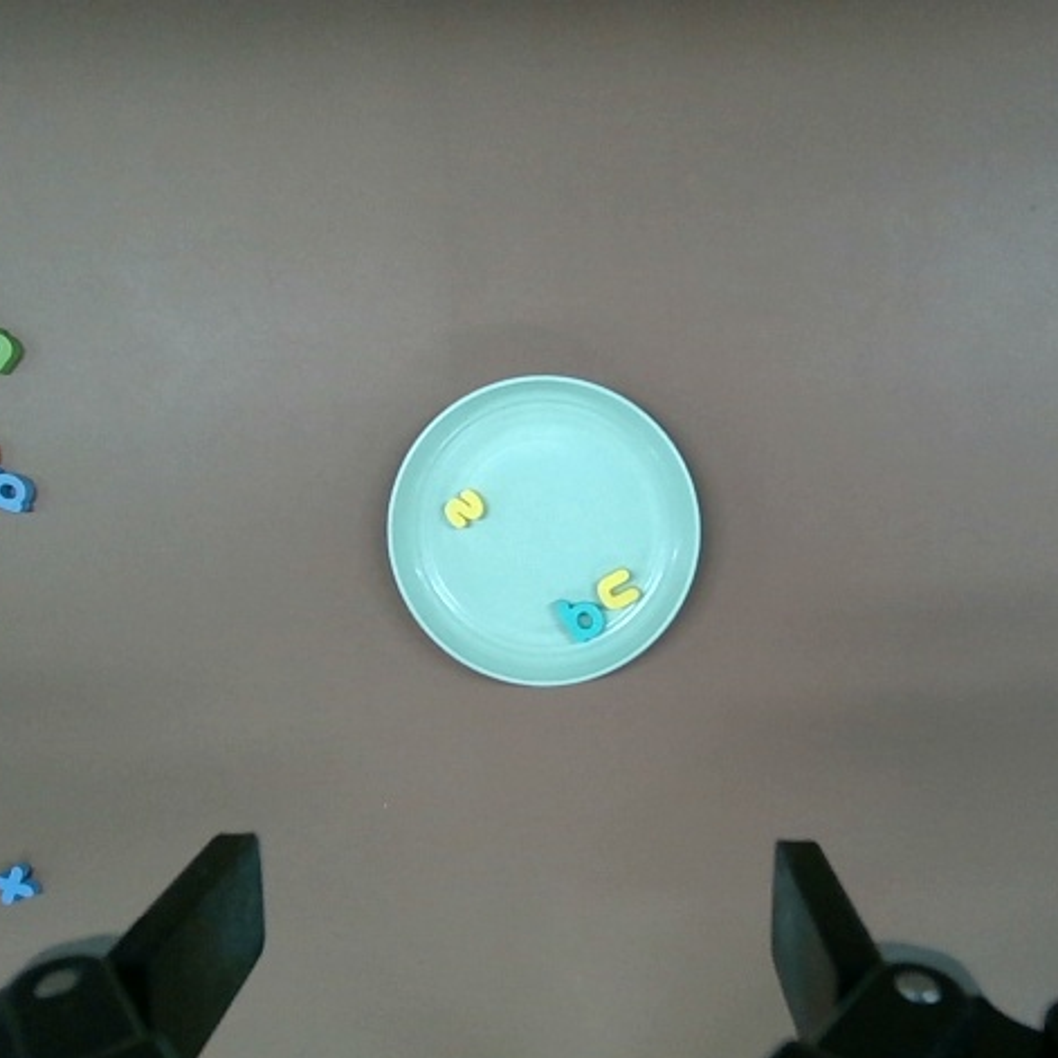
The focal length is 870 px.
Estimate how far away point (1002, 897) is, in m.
0.610
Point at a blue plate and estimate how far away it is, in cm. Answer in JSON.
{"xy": [580, 481], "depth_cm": 56.8}
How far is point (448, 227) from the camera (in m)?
0.556
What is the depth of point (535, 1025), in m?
0.628
